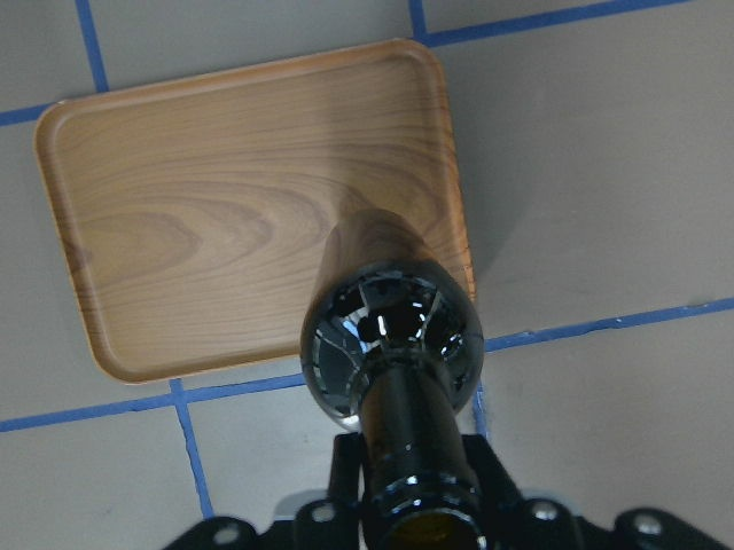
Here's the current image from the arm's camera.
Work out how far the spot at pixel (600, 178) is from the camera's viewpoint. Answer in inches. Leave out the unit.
16.3
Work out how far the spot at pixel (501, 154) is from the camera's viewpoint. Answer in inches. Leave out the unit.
16.1
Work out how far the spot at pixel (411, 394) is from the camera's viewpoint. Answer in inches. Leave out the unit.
6.1
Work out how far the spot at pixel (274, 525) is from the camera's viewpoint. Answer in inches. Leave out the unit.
4.7
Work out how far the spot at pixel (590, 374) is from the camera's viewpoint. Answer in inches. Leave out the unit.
17.4
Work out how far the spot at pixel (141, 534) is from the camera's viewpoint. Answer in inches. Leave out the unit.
18.1
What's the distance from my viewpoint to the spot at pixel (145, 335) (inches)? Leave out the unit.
16.9
